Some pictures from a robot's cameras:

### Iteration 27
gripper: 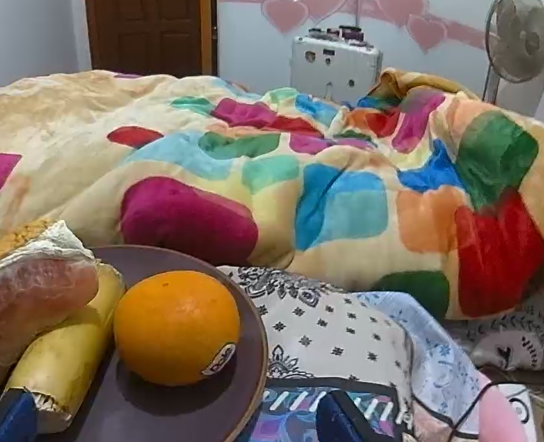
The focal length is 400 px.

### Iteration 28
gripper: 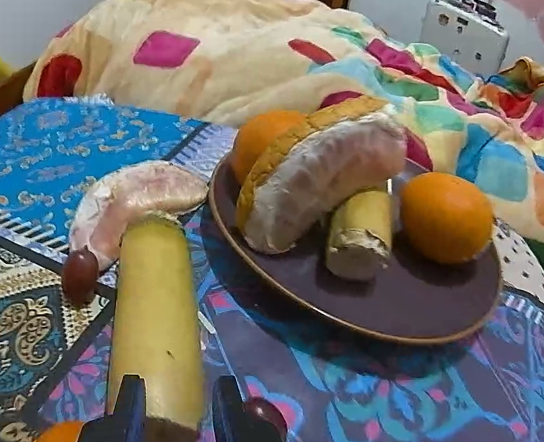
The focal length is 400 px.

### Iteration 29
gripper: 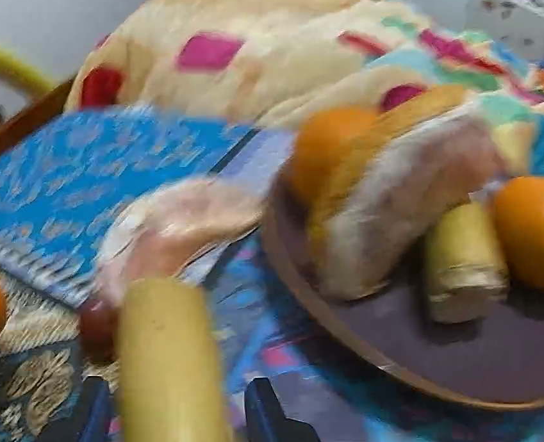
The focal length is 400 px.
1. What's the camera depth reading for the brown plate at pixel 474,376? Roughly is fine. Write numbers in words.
Thirteen centimetres.
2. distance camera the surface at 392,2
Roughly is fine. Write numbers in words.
Eighty-four centimetres.
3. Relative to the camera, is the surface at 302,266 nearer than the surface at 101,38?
Yes.
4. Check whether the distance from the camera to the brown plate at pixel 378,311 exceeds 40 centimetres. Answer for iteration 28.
No.
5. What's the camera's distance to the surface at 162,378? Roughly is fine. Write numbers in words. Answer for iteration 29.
Ten centimetres.
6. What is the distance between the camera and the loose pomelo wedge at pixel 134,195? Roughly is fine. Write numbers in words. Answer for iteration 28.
Twenty-three centimetres.
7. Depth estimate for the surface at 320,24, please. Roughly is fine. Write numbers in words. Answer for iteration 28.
Eighty-one centimetres.
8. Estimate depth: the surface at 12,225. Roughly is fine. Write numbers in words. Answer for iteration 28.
Twenty-one centimetres.
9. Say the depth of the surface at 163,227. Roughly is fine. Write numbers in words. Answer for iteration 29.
Nineteen centimetres.
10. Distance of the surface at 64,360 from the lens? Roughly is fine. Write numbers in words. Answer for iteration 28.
Fifteen centimetres.
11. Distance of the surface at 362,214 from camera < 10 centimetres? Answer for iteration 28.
No.
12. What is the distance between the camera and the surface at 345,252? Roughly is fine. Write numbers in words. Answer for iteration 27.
Forty-five centimetres.
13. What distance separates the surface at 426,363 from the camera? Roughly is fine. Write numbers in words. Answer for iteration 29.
Fourteen centimetres.
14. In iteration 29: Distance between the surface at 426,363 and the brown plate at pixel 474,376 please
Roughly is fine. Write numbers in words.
Two centimetres.
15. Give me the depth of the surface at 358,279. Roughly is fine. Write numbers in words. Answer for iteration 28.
Twenty-one centimetres.
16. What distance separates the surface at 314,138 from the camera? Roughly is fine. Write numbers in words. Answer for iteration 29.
Eighteen centimetres.
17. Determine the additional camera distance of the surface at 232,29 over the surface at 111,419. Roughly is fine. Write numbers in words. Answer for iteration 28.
Fifty-five centimetres.
